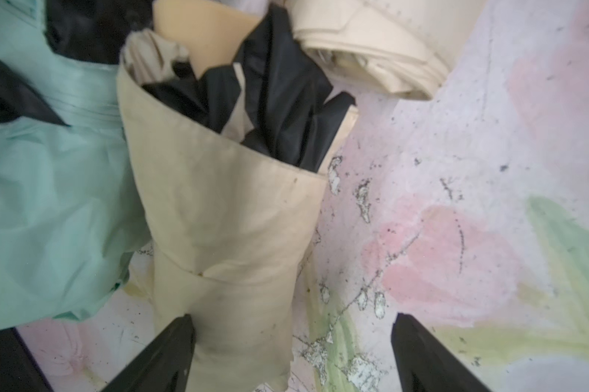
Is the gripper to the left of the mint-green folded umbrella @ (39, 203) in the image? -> no
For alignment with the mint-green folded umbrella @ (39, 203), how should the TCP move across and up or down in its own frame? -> left 9.0 cm / up 4.4 cm
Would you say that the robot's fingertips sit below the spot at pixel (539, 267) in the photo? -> yes
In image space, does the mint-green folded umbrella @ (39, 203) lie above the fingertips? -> yes
